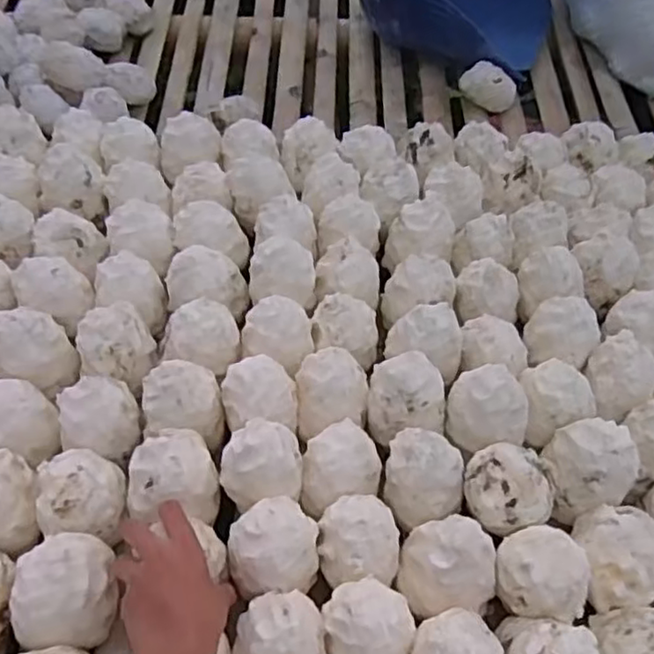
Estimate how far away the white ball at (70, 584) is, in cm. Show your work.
Endpoints: (64, 532), (64, 645)
Real size: about 10.4 cm
Apparent size = 645 - 532 = 113 px
Focal length: about 670 px
Distance from the camera = focal length * real size / apparent size = 670 * 10.4 / 113 = 61.7 cm
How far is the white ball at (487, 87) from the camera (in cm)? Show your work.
Endpoints: (462, 73), (513, 105)
Real size: about 10.4 cm
Apparent size = sqrt((513 - 462)^2 + (105 - 73)^2) = 60 px
Distance from the camera = focal length * real size / apparent size = 670 * 10.4 / 60 = 116.1 cm
